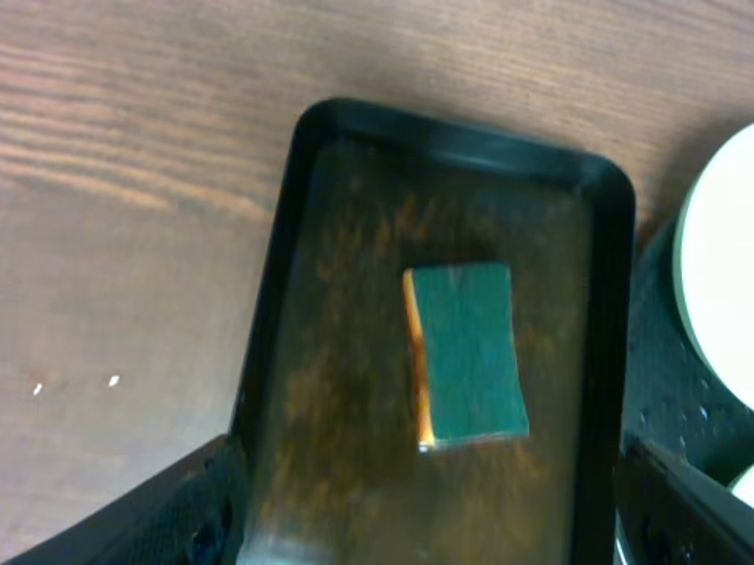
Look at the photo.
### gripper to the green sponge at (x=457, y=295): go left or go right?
right

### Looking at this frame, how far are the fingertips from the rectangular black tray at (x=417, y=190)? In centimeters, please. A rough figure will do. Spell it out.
twenty-two centimetres

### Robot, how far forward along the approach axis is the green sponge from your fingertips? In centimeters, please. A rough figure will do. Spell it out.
sixteen centimetres

